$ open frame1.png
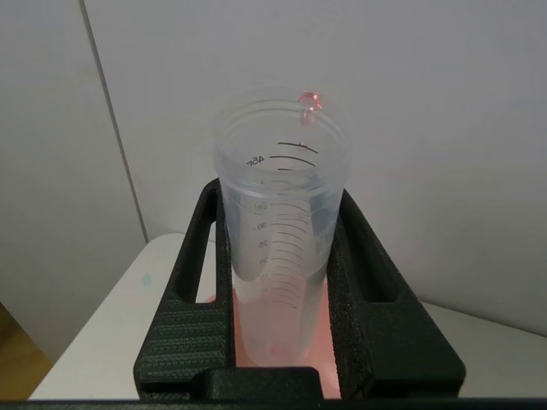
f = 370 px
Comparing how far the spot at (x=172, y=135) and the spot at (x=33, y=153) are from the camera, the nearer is the spot at (x=172, y=135).
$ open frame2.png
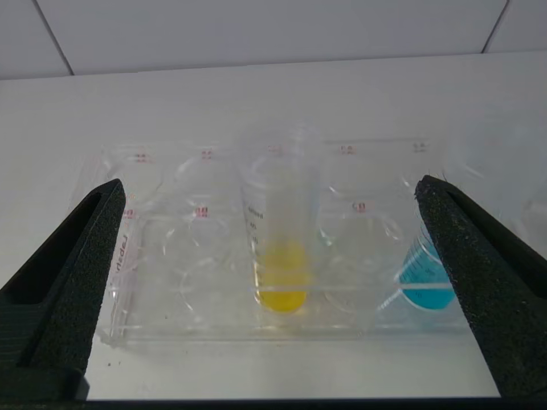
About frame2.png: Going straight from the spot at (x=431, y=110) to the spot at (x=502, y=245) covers 10.0 inches.
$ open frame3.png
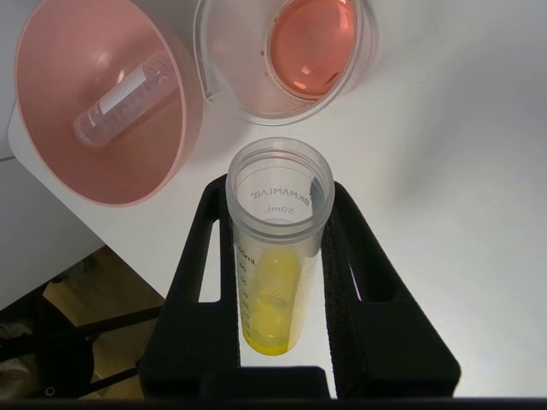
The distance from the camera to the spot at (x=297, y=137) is 11.7 inches.
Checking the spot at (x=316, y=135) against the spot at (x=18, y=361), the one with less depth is the spot at (x=316, y=135).
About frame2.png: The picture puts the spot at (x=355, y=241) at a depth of 9.7 inches.
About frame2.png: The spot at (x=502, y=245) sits 3.6 inches from the camera.
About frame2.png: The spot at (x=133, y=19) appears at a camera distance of 12.3 inches.
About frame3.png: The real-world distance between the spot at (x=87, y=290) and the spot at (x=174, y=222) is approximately 60.5 inches.
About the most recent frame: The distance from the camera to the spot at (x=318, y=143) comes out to 11.5 inches.
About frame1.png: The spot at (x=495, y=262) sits 10.8 inches from the camera.
